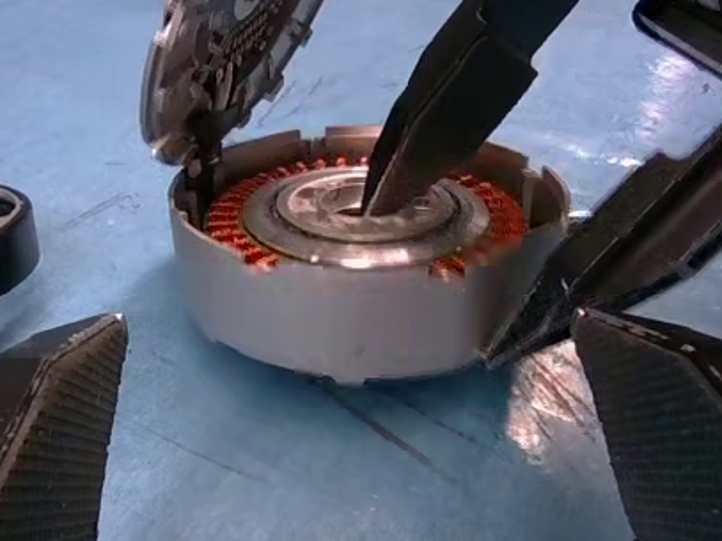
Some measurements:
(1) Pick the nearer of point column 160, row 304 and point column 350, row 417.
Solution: point column 350, row 417
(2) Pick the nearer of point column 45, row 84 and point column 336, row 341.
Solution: point column 336, row 341
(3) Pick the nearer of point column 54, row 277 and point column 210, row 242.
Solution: point column 210, row 242
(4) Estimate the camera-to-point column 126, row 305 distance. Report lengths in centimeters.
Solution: 18.1 centimeters
